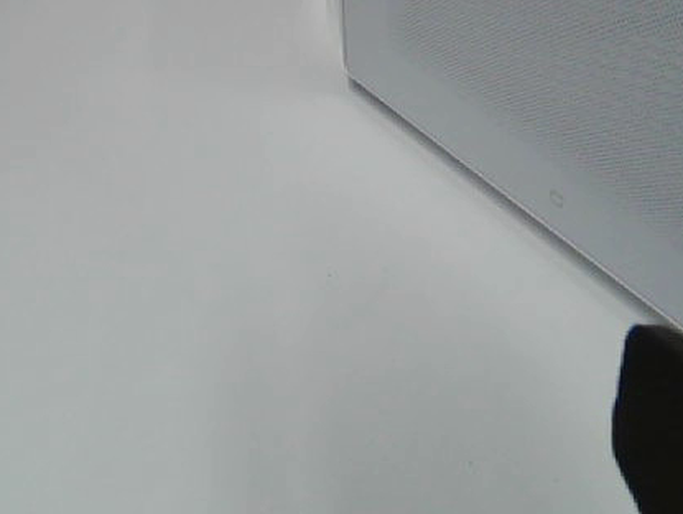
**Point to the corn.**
I can't see the corn here.

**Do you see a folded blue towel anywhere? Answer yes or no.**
No

**Can the camera see the white table right now? Answer yes or no.**
Yes

